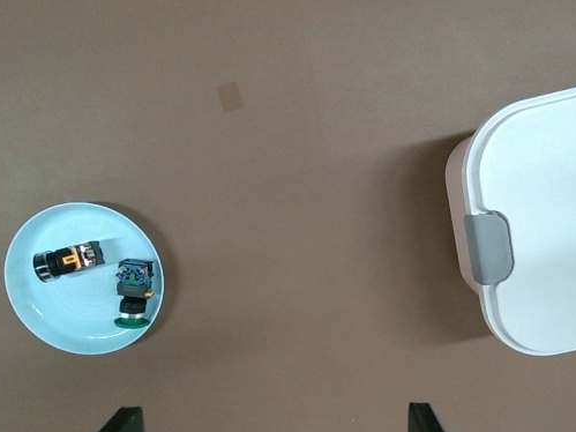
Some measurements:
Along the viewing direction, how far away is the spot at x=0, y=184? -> Approx. 54.0 centimetres.
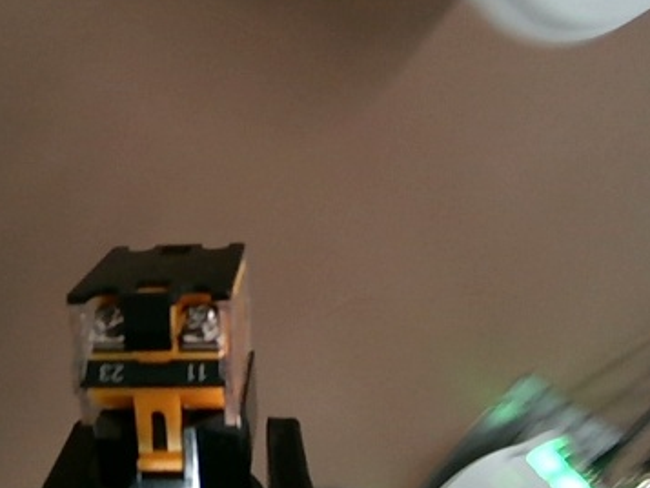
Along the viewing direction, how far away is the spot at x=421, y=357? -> Approx. 53.4 centimetres.
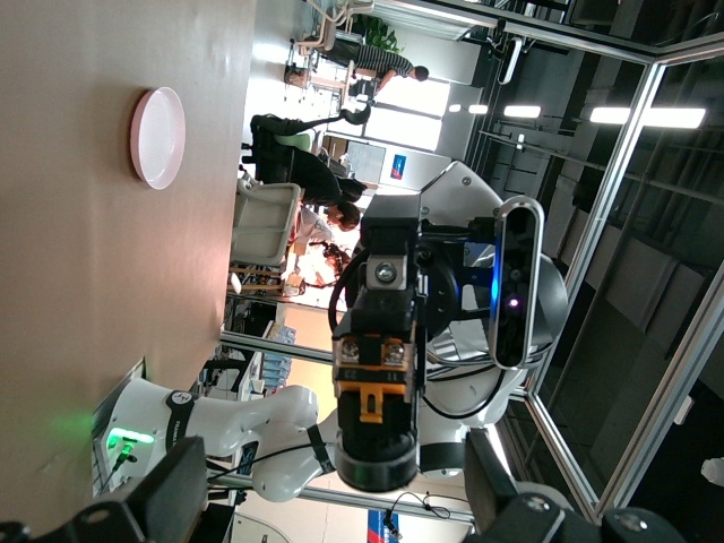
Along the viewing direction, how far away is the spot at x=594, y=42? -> Approx. 115.2 centimetres.
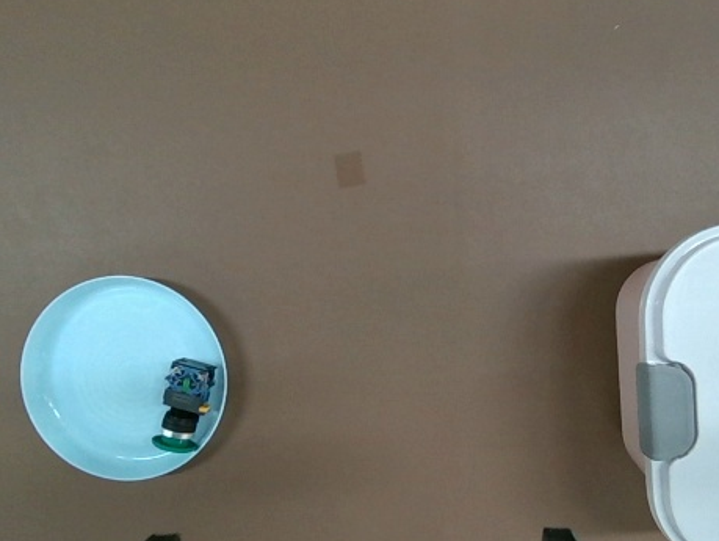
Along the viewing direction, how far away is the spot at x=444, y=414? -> Approx. 54.1 centimetres.
